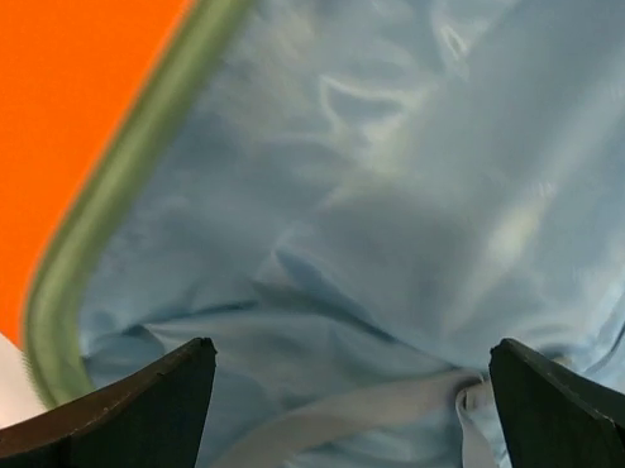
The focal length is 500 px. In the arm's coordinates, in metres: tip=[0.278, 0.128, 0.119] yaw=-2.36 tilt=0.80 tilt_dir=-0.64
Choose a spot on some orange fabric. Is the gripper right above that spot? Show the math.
Orange fabric: at (52, 48)
Spot straight below the gripper: (385, 304)
Offset right in the image ≈ -0.182 m
Offset up in the image ≈ 0.138 m
Image right, in the arm's axes = (cos(yaw), sin(yaw)) = (cos(-2.36), sin(-2.36)) = (-0.710, -0.704)
Image up, in the arm's axes = (-sin(yaw), cos(yaw)) = (0.704, -0.710)
Move = offset right × image right + offset up × image up = -0.182 × (-0.710, -0.704) + 0.138 × (0.704, -0.710) = (0.226, 0.030) m
Target = tip + move = (0.278, 0.128) + (0.226, 0.030) = (0.504, 0.158) m
Length of the move = √(0.226² + 0.030²) = 0.228 m
Lined up (within 0.02 m)? 0.228 ≥ 0.02, so no
